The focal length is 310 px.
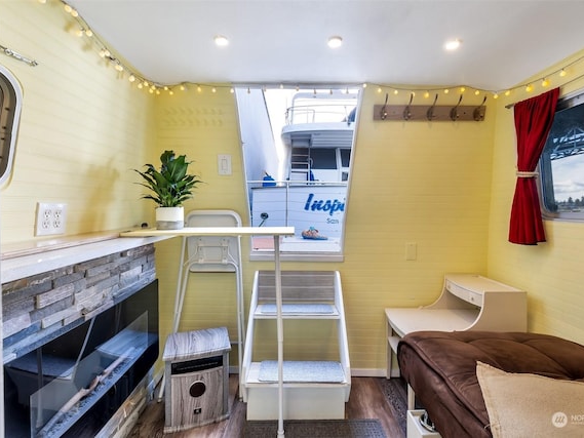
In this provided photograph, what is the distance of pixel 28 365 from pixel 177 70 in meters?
1.87

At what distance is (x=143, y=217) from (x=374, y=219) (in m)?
1.78

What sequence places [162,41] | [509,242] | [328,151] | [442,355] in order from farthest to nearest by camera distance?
[328,151] → [509,242] → [162,41] → [442,355]

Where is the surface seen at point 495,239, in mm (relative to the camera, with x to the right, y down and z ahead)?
(1573, 159, 2329)

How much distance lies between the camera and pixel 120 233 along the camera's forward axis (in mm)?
1772

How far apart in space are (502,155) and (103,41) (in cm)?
276

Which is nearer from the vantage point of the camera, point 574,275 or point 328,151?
point 574,275

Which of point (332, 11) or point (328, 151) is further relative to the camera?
point (328, 151)

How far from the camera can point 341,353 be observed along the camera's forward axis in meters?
2.10

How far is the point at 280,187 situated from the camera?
2736 millimetres

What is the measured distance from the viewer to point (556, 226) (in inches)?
71.3

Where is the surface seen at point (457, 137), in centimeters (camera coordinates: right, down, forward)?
(130, -63, 237)

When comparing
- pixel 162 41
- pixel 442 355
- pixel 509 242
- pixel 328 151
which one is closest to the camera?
pixel 442 355

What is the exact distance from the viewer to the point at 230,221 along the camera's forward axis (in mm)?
2453

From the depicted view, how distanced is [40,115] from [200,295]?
1.60 metres

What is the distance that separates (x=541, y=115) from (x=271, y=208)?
201cm

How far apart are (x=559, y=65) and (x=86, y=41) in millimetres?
2711

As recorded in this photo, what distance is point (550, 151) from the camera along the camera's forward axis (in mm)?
1925

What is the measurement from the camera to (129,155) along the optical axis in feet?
6.92

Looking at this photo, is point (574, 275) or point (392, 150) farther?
point (392, 150)

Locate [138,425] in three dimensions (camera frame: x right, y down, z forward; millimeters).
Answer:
(-966, 1298, 1955)

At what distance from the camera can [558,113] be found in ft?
6.10

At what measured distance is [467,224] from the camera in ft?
7.88
